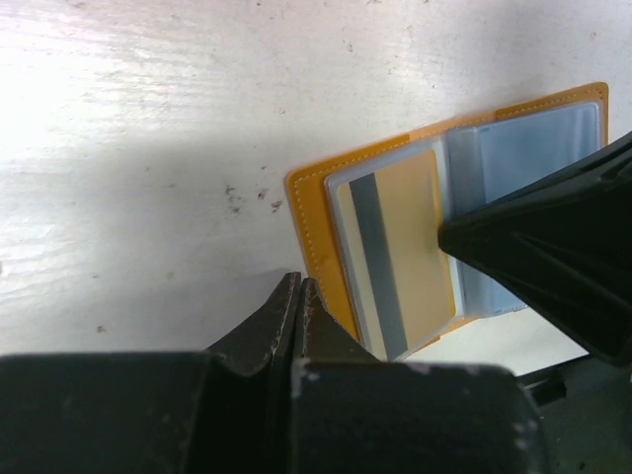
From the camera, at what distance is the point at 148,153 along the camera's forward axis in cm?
12.7

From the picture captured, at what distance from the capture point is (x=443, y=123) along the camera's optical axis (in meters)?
0.170

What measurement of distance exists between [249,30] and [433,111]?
84mm

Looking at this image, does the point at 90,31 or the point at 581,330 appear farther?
the point at 581,330

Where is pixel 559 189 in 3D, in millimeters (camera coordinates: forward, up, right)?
(129, 18, 82)

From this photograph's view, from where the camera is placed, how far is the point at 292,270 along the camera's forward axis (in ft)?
0.519

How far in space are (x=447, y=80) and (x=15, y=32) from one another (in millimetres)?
154

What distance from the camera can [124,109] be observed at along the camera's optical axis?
0.121 meters

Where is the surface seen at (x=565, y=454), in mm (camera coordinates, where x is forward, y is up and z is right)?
(281, -156, 184)

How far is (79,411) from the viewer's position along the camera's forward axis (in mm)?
31

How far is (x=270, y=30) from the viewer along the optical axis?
0.133 metres

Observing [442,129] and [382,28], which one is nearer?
[382,28]

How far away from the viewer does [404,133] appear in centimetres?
16.4

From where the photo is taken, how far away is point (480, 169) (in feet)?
0.557

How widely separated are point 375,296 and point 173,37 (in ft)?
0.405
